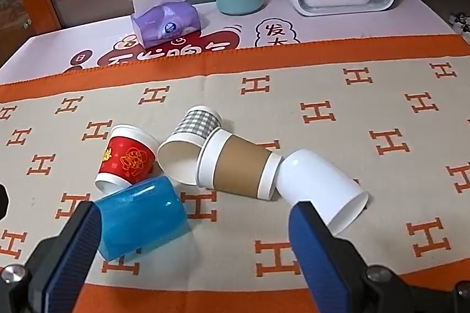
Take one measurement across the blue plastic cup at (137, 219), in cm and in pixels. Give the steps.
True span ~ 6.6 cm
Edges: (126, 188), (148, 247)
Span in the image = sqrt((148 - 126)**2 + (247 - 188)**2) = 63 px
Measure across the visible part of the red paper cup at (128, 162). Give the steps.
True span ~ 6.0 cm
Edges: (103, 155), (151, 170)
Span in the image = sqrt((151 - 103)**2 + (170 - 155)**2) = 50 px
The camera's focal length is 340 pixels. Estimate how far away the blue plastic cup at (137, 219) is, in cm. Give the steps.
Distance from the camera = focal length * true span / span in the image = 340 * 6.6 / 63 = 35.6 cm
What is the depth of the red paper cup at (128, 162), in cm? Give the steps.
Distance from the camera = focal length * true span / span in the image = 340 * 6.0 / 50 = 40.8 cm
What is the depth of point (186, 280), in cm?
31.3
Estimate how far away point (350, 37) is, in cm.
58.1
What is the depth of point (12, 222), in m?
0.408
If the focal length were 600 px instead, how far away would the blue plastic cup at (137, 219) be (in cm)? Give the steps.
Distance from the camera = focal length * true span / span in the image = 600 * 6.6 / 63 = 62.9 cm
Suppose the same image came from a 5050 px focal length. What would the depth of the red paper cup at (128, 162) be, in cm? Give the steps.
Distance from the camera = focal length * true span / span in the image = 5050 * 6.0 / 50 = 606.0 cm
